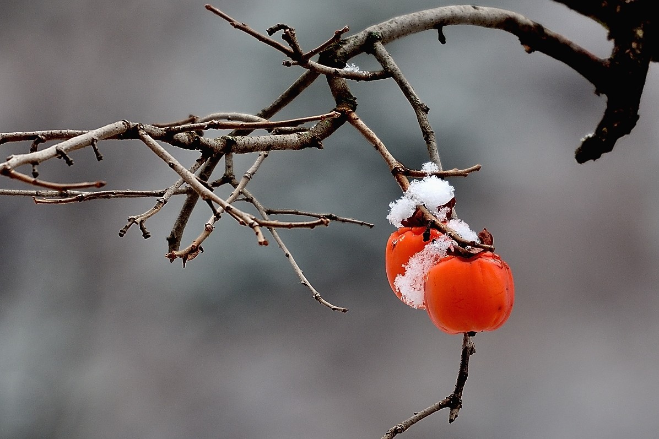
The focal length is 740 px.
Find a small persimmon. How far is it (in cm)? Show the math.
Position in the image: (470, 293)
Endpoints: (425, 302), (513, 283)
Apparent size = √((513 - 425)² + (302 - 283)²) = 90 px
Actual size ≈ 5.3 cm
Depth = focal length · actual size / apparent size = 740 · 5.3 / 90 = 43.6 cm
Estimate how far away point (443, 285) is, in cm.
42.9
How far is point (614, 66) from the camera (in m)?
0.598
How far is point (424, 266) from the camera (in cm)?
45.2
